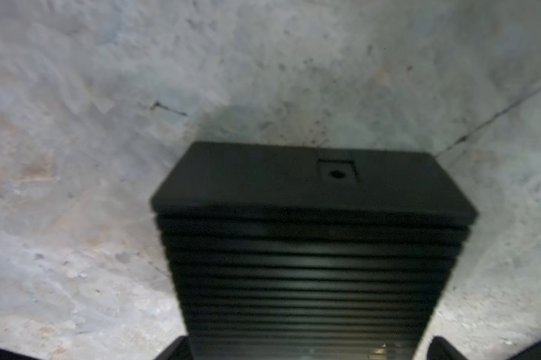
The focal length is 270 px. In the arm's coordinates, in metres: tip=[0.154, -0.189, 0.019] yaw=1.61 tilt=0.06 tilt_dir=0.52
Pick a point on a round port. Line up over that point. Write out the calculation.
Round port: pixel (337, 174)
Spot straight below the gripper: (306, 351)
Error right in the picture ~ 0.007 m
Error up in the picture ~ 0.062 m
Picture right, in the arm's axes = (cos(yaw), sin(yaw)) = (cos(1.61), sin(1.61)) = (-0.039, 0.999)
Picture up, in the arm's axes = (-sin(yaw), cos(yaw)) = (-0.999, -0.039)
Move = error right * picture right + error up * picture up = 0.007 * (-0.039, 0.999) + 0.062 * (-0.999, -0.039) = (-0.062, 0.005) m
New position = tip + move = (0.154, -0.189) + (-0.062, 0.005) = (0.092, -0.184) m
Length of the move = sqrt((-0.062)**2 + 0.005**2) = 0.062 m
Lined up already (within 0.02 m)? 0.062 >= 0.02, so no
